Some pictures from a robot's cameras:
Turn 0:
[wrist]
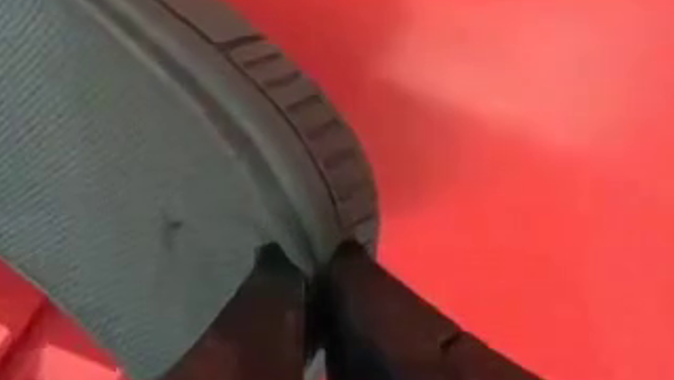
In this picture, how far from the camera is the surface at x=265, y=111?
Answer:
4.1 inches
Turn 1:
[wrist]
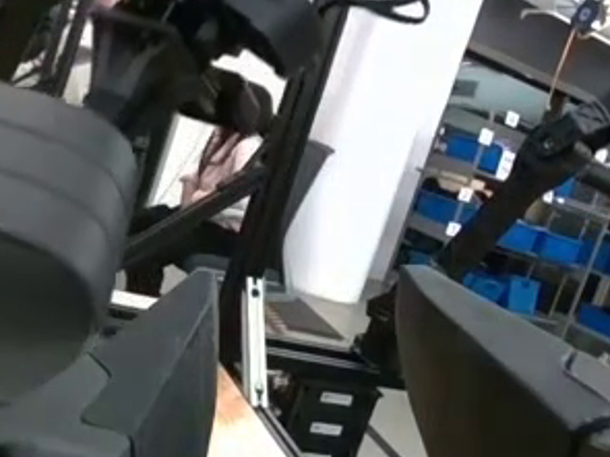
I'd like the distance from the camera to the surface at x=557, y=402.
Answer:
2.6 inches
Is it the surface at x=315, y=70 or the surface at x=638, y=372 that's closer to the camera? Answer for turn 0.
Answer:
the surface at x=315, y=70
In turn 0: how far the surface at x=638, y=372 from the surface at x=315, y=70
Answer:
5.4 inches
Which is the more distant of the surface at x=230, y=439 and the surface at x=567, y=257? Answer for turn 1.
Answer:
the surface at x=567, y=257
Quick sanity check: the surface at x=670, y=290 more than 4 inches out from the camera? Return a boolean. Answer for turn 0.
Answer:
true
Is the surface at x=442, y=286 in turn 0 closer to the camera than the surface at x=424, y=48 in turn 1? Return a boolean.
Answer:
true
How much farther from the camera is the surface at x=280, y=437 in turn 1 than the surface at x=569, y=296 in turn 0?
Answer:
18.2 inches
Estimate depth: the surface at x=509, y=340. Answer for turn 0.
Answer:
9.0 inches
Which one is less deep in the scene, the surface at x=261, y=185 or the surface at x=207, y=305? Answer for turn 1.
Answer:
the surface at x=207, y=305
